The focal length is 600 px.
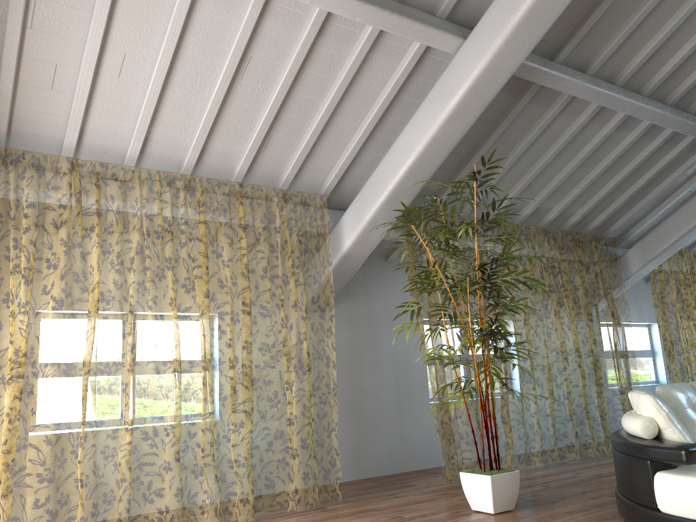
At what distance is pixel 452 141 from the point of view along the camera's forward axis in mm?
4575

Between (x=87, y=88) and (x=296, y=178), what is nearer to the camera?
(x=87, y=88)

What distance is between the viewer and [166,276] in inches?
442

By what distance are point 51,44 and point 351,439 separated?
4286 millimetres

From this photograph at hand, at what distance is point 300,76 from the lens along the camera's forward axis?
173 inches

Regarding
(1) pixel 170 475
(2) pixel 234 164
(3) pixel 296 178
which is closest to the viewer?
(2) pixel 234 164

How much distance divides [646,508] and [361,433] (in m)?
3.15

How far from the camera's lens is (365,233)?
5.20m

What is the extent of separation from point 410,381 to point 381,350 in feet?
1.62

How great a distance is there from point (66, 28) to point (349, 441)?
4313 millimetres

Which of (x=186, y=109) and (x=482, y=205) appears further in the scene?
(x=482, y=205)

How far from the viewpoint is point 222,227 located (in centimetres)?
1115

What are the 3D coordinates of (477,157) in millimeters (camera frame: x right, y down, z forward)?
(1214, -972, 5653)

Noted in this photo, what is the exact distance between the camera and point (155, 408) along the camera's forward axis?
1060 cm

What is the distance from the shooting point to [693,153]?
6886mm

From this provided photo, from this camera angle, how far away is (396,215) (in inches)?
202

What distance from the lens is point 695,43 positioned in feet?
17.3

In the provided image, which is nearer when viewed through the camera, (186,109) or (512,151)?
(186,109)

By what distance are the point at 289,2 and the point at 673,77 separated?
12.7 feet

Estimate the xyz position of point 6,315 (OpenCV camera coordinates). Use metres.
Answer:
(-6.34, 1.00, 11.19)

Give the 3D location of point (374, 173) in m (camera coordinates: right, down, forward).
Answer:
(0.22, -0.73, 5.01)

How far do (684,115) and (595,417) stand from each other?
635cm

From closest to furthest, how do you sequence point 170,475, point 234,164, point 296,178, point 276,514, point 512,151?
point 276,514
point 234,164
point 296,178
point 512,151
point 170,475
